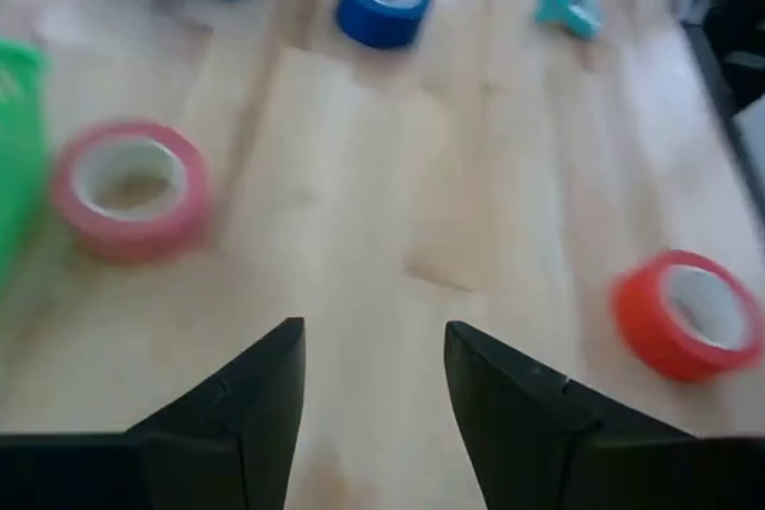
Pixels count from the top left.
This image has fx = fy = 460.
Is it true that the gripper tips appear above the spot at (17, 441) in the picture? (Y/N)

Y.

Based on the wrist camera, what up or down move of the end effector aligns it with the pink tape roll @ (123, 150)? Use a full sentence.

In the gripper's frame, the pink tape roll @ (123, 150)'s up/down displacement from the approach line is 31 mm up.

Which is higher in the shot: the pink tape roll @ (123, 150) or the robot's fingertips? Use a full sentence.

In the shot, the pink tape roll @ (123, 150) appears higher than the robot's fingertips.

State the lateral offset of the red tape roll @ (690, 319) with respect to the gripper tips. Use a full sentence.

Lining my fingers up with the red tape roll @ (690, 319) takes a sideways move of 169 mm to the right.

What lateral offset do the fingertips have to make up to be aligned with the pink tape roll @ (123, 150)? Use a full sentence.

Laterally, the pink tape roll @ (123, 150) lies away from the gripper tips by 104 mm to the left.

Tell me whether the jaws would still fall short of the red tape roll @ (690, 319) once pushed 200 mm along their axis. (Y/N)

N.

